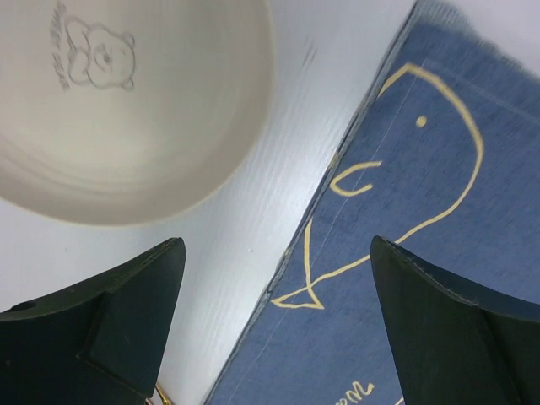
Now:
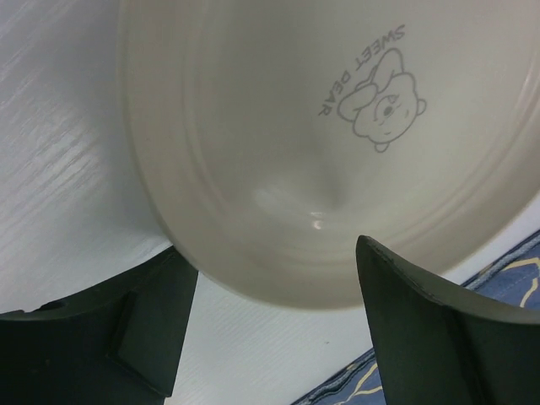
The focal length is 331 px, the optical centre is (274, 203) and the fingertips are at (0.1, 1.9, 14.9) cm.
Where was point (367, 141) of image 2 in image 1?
[113, 88]
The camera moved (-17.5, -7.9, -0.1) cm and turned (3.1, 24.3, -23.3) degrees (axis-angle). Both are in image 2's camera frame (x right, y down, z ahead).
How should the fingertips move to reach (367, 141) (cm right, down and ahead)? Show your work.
Match in image 1: (113, 88)
Lens distortion: small
Corrected for the turn = (113, 88) rotated by (-3.1, -24.3, 23.3) degrees = (-21, -31)
Disparity in x = -21 − 367 = -388 px
Pixels from centre = -21 − 274 = -295 px
Depth = (focal length × move right − pixels from centre × move ahead) ÷ disparity = (331 × (-17.5) − (-295) × (-0.1)) ÷ (-388) = (-5792.5 − 29.5) ÷ (-388) = -5822 ÷ (-388) = 15.0 cm
Right of the camera = (x − centre x) × depth ÷ focal length = (367 − 274) × 15.0 ÷ 331 = 4.2 cm
Down from the camera = (y − centre y) × depth ÷ focal length = (141 − 203) × 15.0 ÷ 331 = -2.8 cm
From the fingertips = (right, down, depth) − fingertips = (4.2, -2.8, 15.0) − (0.1, 1.9, 14.9) = (4.1, -4.7, 0.1) cm
Between the fingers? no
